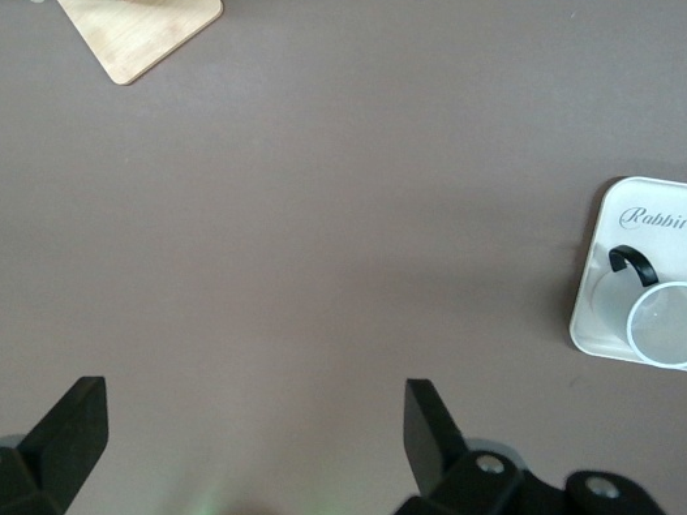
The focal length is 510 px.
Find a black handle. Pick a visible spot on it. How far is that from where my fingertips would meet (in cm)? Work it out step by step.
Where the fingertips would meet: at (255, 406), depth ≈ 16.4 cm
Black handle: at (623, 254), depth ≈ 56.0 cm
Forward = object depth - fingertip depth = 56.0 - 16.4 = 39.6 cm
Right of the fingertips ≈ 38.7 cm
Down from the fingertips ≈ -1.8 cm
Straight-line distance = √(forward² + right² + down²) = √(39.6² + 38.7² + (-1.8)²) = 55.4 cm
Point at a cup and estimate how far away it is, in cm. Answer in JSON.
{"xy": [652, 314], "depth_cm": 60.9}
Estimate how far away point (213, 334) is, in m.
0.66
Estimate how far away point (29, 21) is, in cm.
61.5
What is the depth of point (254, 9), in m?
0.59
